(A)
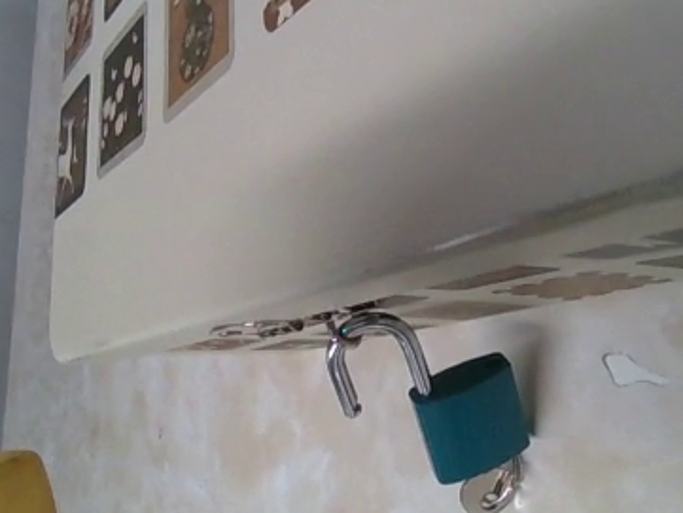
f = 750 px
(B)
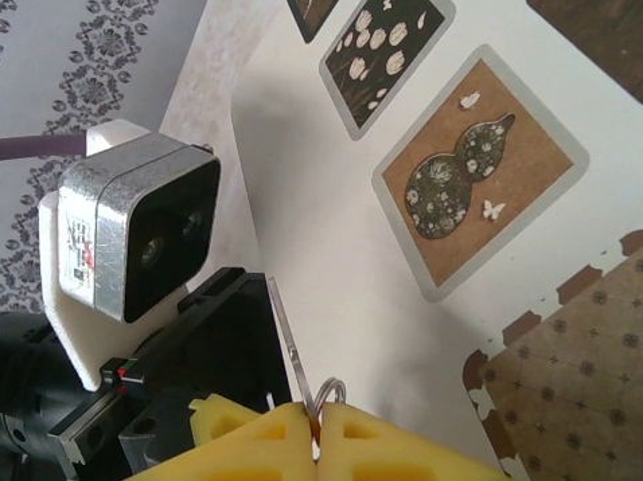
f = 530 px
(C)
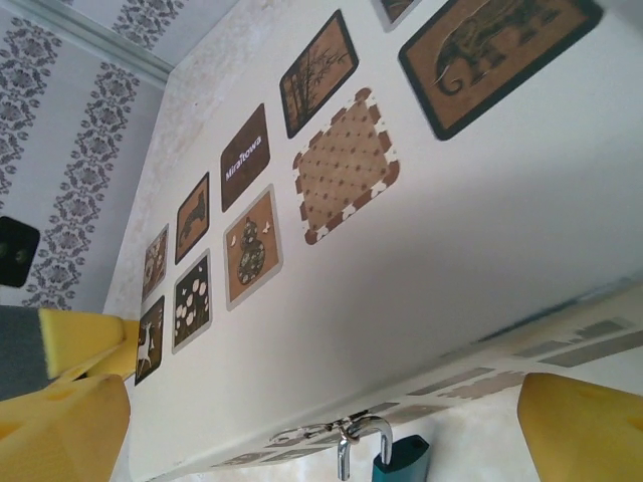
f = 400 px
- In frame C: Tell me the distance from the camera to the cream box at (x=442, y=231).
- 8.9 cm
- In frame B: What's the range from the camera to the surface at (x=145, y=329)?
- 17.3 cm
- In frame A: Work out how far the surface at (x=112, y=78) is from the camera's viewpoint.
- 20.9 cm
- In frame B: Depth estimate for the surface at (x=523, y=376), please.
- 8.1 cm
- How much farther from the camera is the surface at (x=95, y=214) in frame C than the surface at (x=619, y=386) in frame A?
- 54.7 cm
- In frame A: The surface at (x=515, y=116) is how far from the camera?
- 8.1 cm
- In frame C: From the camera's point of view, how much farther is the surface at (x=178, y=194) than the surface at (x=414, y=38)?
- 12.2 cm
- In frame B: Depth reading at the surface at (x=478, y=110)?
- 10.0 cm
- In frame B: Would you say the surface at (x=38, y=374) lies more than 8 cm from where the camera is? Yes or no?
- yes
